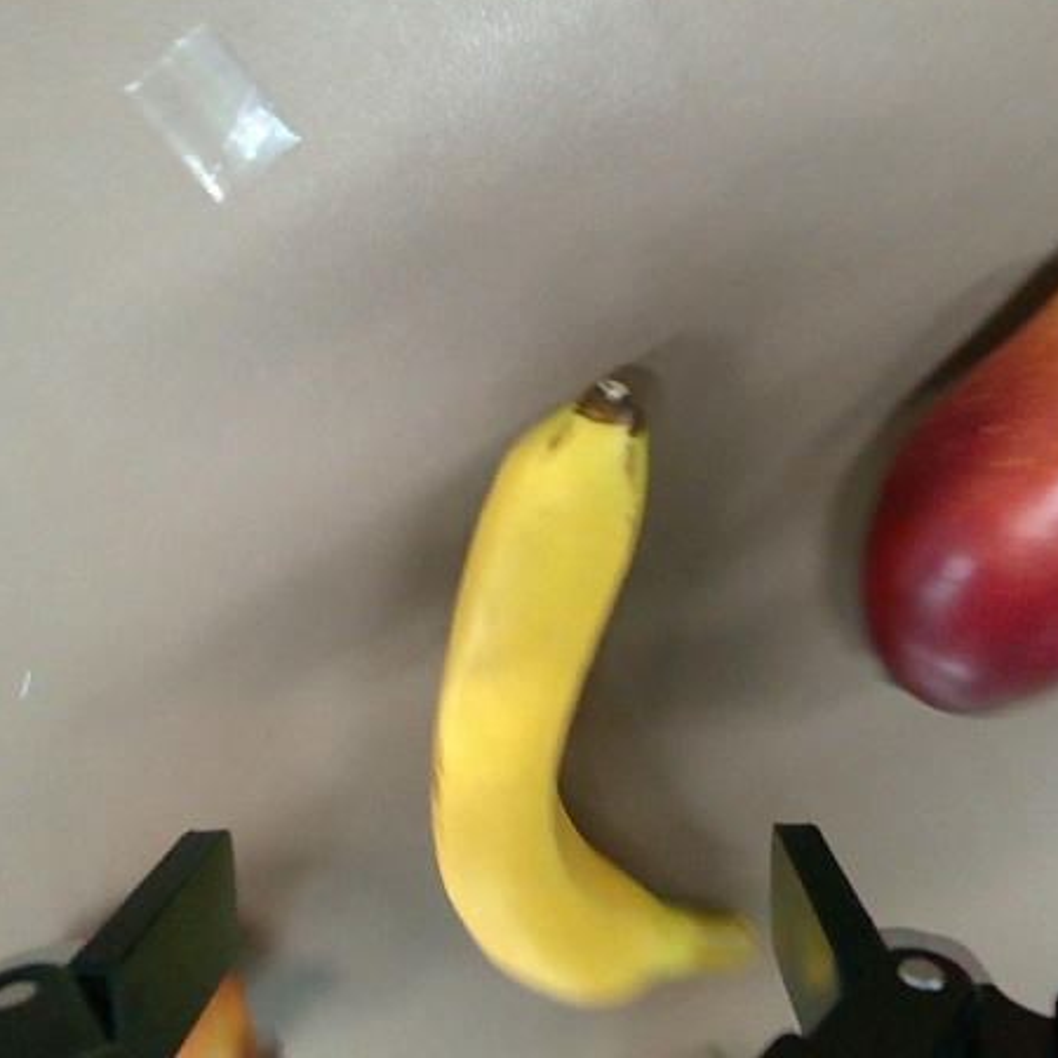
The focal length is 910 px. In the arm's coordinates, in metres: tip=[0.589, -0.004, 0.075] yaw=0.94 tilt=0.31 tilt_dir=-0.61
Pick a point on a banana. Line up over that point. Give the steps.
Banana: at (523, 715)
Going straight down, the gripper lands at: (517, 688)
Gap right in the image ≈ 0.002 m
Gap up in the image ≈ -0.007 m
Image right, in the arm's axes = (cos(yaw), sin(yaw)) = (cos(0.94), sin(0.94)) = (0.590, 0.808)
Image up, in the arm's axes = (-sin(yaw), cos(yaw)) = (-0.808, 0.590)
Move = gap right × image right + gap up × image up = 0.002 × (0.590, 0.808) + (-0.007) × (-0.808, 0.590) = (0.007, -0.003) m
Target = tip + move = (0.589, -0.004) + (0.007, -0.003) = (0.596, -0.007) m
Distance to move = √(0.007² + (-0.003)²) = 0.008 m
Lined up before the move (within 0.02 m)? 0.008 < 0.02, so yes
